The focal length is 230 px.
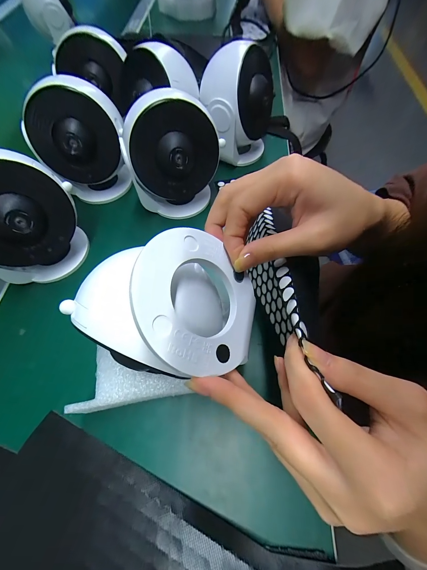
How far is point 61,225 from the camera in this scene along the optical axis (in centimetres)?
24.8

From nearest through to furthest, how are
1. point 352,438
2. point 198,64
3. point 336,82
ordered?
point 352,438
point 198,64
point 336,82

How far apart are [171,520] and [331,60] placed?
2.937 feet

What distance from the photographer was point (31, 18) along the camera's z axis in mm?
483

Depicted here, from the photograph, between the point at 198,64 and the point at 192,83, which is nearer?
the point at 192,83

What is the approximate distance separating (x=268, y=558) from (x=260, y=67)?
0.472 m

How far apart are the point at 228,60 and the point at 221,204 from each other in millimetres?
249

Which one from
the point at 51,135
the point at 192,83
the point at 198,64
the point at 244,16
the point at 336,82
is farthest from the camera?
the point at 336,82

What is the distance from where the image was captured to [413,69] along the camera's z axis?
2.796ft

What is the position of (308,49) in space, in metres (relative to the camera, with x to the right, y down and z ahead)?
(0.214, -0.531, 0.530)

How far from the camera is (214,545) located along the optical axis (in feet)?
0.549

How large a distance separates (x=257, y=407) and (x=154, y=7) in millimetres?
987

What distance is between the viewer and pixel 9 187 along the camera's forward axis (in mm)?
208

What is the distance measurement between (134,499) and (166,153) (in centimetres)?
31.0

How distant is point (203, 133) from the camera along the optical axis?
251 mm

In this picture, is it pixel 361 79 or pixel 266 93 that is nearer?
pixel 266 93

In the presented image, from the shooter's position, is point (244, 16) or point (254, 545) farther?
point (244, 16)

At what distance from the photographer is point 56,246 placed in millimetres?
252

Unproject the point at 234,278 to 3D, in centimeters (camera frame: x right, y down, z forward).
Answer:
(1.4, -0.5, 15.6)

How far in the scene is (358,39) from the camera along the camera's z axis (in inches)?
21.39

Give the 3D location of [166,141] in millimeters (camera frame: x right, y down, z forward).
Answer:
(-49, -148, 242)

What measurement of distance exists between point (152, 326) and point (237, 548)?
0.602 feet

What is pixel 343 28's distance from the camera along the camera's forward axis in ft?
1.695
